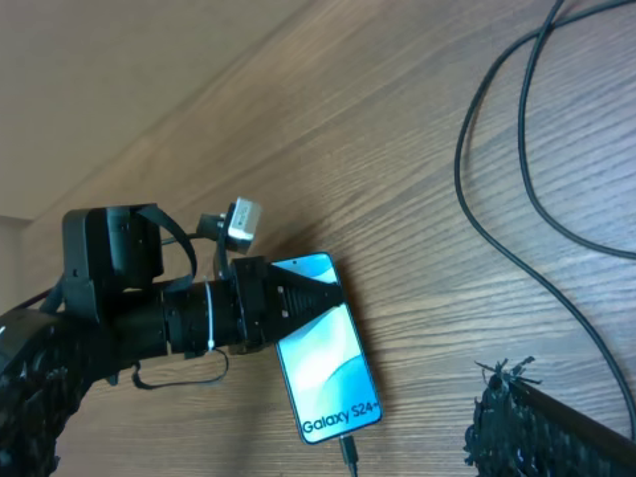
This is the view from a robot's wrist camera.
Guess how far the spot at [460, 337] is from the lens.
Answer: Somewhere near 38 centimeters.
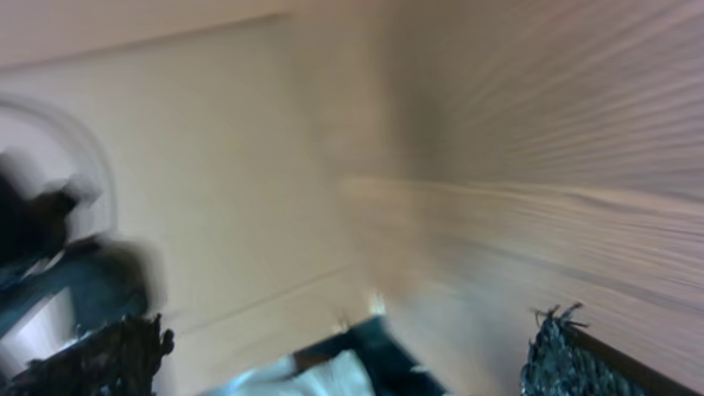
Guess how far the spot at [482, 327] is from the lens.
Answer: Somewhere near 49 centimeters.
